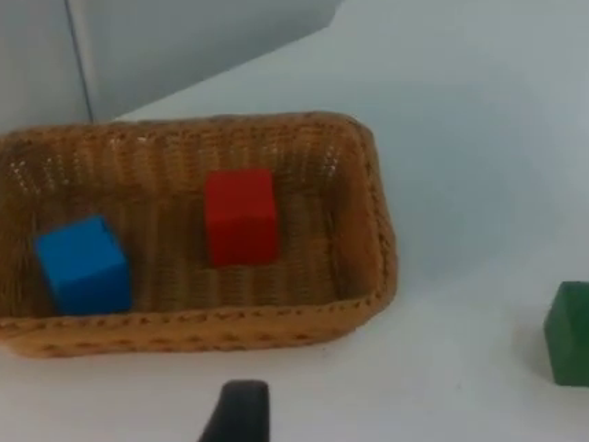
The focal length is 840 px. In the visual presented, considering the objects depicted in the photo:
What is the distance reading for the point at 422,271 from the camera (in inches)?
24.74

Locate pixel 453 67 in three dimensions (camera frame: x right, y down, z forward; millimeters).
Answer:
(149, -144, 801)

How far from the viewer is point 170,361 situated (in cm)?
57.0

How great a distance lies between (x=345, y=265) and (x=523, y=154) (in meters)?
0.212

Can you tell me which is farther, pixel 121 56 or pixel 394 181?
pixel 121 56

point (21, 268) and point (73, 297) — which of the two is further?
point (21, 268)

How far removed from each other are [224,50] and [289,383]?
379mm

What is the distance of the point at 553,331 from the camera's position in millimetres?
567

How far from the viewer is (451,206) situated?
0.676 m

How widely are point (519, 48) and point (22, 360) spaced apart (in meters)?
0.541

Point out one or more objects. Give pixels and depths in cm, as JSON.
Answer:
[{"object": "basket", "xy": [166, 332], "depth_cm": 51.3}, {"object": "blue cube", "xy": [84, 262], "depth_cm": 54.6}]

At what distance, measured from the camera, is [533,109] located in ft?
2.490

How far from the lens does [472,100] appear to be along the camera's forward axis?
0.767 m

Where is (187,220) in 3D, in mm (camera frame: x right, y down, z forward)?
(-82, 0, 644)

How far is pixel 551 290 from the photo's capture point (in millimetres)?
619

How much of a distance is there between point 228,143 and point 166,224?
0.078m

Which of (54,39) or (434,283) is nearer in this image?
(434,283)

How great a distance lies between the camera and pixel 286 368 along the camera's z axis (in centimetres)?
56.8
